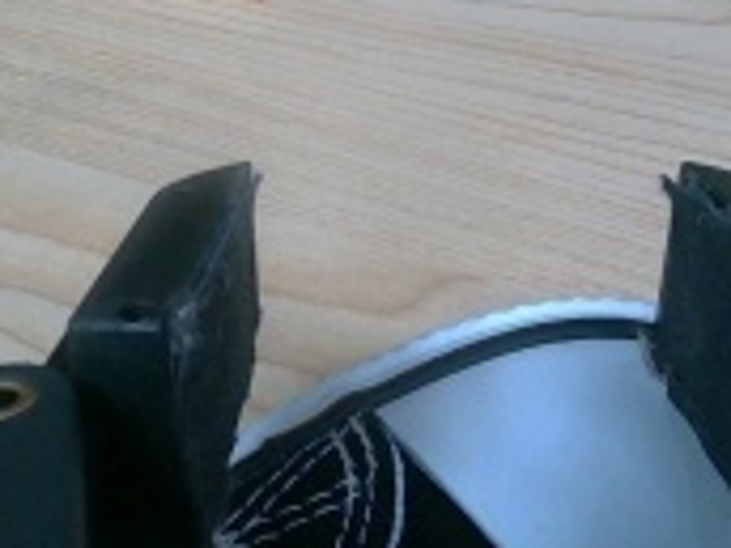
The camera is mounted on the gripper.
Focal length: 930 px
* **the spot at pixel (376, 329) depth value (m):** 0.164
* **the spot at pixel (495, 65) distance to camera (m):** 0.204
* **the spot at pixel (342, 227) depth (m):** 0.177
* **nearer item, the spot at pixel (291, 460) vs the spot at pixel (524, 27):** spot at pixel (291, 460)
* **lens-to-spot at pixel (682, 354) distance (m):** 0.096
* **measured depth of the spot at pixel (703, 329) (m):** 0.093
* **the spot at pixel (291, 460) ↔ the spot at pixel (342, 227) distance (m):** 0.094
